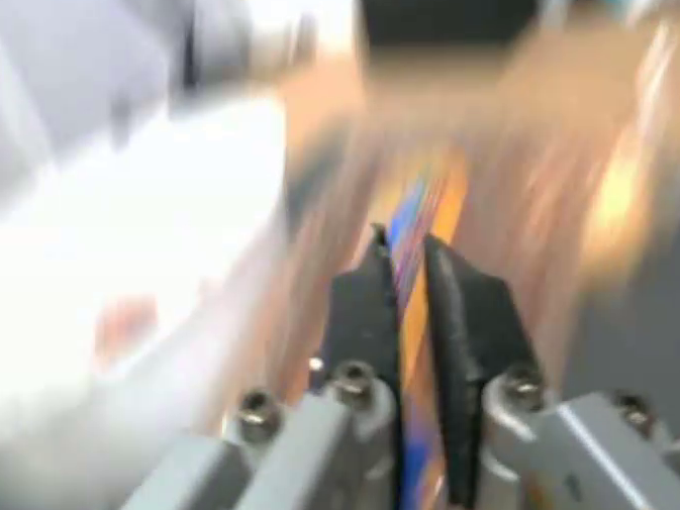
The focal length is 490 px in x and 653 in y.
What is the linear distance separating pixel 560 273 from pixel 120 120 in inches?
47.24

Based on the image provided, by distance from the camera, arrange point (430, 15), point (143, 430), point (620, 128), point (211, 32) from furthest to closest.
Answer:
point (211, 32)
point (430, 15)
point (620, 128)
point (143, 430)

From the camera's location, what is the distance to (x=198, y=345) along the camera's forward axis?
240mm

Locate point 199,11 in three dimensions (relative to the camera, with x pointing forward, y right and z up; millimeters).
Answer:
(980, -272, 357)

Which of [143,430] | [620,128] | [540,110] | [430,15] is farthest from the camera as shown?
[430,15]

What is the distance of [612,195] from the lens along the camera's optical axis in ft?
0.84

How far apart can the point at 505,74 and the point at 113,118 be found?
101.7cm

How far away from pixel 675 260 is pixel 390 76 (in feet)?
1.41

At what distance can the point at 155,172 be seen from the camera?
401 millimetres

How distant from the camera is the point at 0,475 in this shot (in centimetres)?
22.8

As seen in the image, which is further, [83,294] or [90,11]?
[90,11]

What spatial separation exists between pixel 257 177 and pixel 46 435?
180 millimetres

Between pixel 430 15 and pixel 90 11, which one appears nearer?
pixel 430 15

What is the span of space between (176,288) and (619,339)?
0.32 meters

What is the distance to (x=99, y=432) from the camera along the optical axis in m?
0.23

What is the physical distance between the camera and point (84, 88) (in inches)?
46.87

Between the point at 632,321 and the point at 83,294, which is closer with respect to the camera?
the point at 632,321

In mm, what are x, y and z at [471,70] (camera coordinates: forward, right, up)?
(557, 151, 159)

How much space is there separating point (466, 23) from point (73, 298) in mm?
426

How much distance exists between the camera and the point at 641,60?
45.1 centimetres

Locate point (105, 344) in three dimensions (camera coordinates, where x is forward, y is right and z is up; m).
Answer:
(0.391, -0.181, -0.052)

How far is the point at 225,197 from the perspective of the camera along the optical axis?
383mm

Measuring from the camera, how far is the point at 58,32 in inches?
45.03
